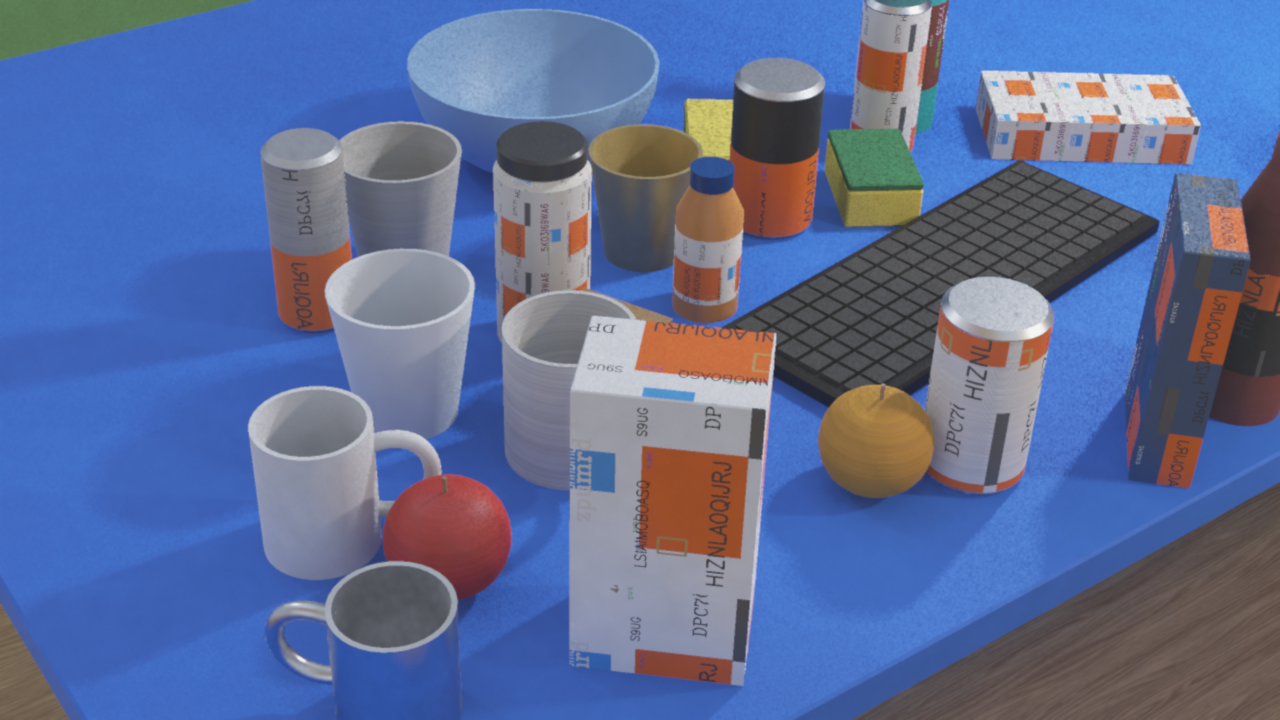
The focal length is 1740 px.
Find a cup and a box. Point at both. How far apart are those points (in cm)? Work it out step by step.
Cup: at (403, 357), depth ≈ 105.1 cm
Box: at (1185, 328), depth ≈ 101.9 cm
Offset in the image plane ≈ 46.2 cm
Depth offset = 105.1 − 101.9 = 3.2 cm
Straight-line distance = √(offset in the image plane² + depth offset²) = √(46.2² + 3.2²) = 46.3 cm
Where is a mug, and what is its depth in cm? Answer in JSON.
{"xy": [382, 621], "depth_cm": 91.6}
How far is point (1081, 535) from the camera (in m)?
1.044
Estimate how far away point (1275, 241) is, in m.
1.060
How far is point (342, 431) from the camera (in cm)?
101.3
